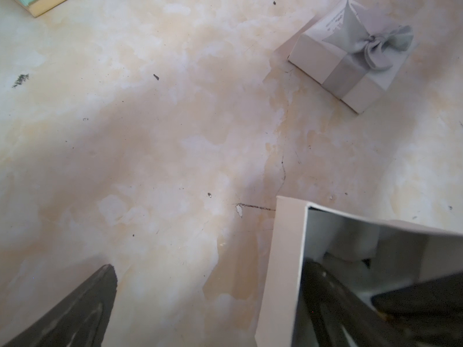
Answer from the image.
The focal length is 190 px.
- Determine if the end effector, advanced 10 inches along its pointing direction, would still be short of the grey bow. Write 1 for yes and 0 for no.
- 0
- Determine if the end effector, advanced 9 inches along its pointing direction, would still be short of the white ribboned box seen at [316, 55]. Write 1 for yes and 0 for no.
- 0
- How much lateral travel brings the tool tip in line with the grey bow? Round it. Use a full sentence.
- Seen from the wrist camera, the grey bow is offset from the fingertips by 5 inches right.
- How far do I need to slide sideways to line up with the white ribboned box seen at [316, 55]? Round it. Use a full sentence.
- I need to move sideways to line up with the white ribboned box seen at [316, 55], and the move is 3 inches right.
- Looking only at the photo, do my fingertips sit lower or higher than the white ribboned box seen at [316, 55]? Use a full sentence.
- The fingertips are lower in the photo.
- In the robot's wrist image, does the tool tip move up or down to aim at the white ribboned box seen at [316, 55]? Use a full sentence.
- For the fingers to point right at the white ribboned box seen at [316, 55], the wrist-cam view says move up.
